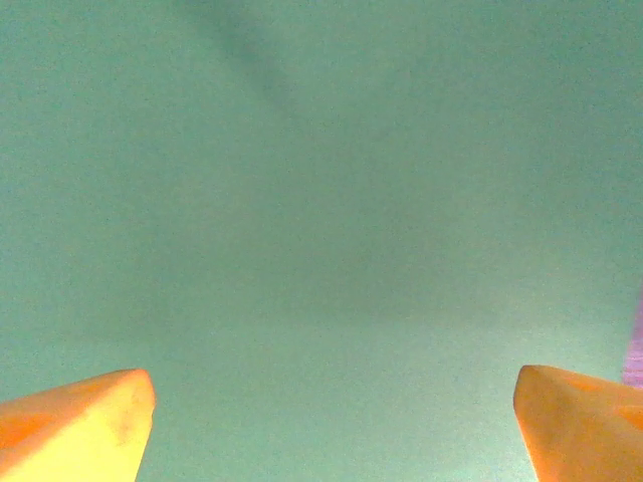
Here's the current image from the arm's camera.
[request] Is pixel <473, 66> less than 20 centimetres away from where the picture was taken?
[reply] yes
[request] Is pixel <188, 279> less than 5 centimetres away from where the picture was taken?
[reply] no
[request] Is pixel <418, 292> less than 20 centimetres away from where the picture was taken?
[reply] yes
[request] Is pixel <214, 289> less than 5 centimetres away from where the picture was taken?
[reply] no
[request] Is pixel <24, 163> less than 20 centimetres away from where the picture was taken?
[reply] yes
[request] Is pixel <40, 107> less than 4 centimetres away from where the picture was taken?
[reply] no
